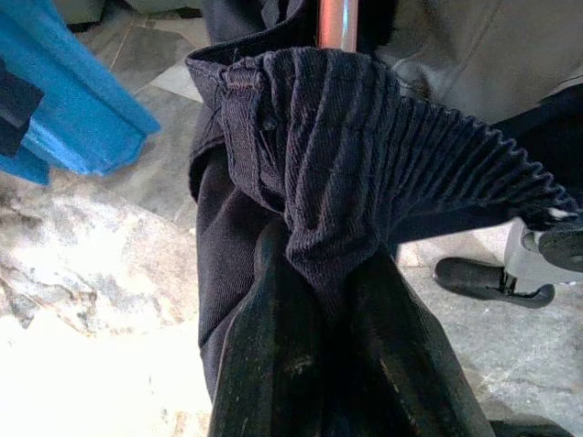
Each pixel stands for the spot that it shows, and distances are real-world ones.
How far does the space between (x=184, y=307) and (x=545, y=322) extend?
2.205ft

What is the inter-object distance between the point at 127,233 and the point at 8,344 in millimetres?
361

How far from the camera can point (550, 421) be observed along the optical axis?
572mm

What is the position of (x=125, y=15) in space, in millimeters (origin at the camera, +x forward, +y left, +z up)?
(1071, 488, 597)

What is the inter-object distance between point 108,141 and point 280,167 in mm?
835

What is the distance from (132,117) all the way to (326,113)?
0.849 meters

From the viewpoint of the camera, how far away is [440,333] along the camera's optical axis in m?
0.062

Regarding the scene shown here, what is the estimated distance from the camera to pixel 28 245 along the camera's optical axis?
89.7cm

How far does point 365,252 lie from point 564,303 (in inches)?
28.84

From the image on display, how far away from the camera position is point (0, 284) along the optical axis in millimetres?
881

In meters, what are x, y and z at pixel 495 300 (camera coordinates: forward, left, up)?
(0.638, -0.357, -0.143)

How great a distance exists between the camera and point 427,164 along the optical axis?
8.2 centimetres

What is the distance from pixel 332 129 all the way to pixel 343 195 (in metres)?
0.012

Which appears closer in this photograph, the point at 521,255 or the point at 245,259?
the point at 245,259

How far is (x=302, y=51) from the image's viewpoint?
67 millimetres

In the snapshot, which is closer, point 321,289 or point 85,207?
point 321,289

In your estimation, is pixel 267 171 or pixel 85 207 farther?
pixel 85 207

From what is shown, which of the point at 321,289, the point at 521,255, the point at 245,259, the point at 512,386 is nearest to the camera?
the point at 321,289

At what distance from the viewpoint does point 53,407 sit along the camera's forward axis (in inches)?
29.88

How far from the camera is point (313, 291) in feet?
0.210

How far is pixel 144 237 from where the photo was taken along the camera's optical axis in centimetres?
83.6

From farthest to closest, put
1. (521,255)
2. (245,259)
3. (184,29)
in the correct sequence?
(184,29) → (521,255) → (245,259)

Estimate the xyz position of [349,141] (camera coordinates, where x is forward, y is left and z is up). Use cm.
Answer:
(6.6, -1.0, 1.4)
